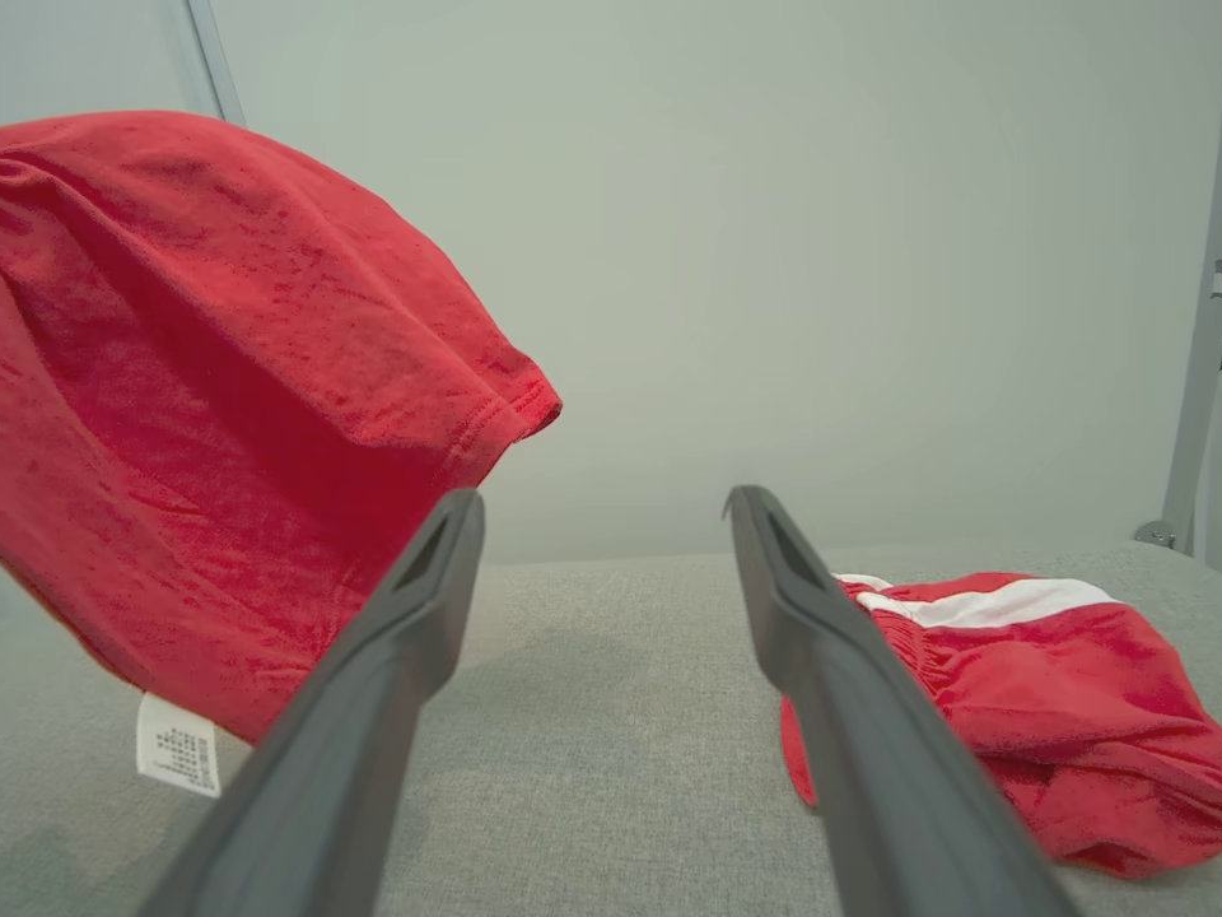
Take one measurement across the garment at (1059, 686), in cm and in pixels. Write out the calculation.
True size ≈ 14.1 cm
Edges: (970, 575), (1198, 861)
Size in the image = √((1198 - 970)² + (861 - 575)²) = 366 px
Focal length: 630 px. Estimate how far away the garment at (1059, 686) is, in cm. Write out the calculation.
Distance from the camera = focal length × true size / size in the image = 630 × 14.1 / 366 = 24.3 cm
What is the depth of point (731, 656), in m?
0.346
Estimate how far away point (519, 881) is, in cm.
24.2
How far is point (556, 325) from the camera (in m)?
0.689
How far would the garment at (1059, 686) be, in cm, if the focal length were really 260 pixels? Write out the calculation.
Distance from the camera = focal length × true size / size in the image = 260 × 14.1 / 366 = 10.0 cm
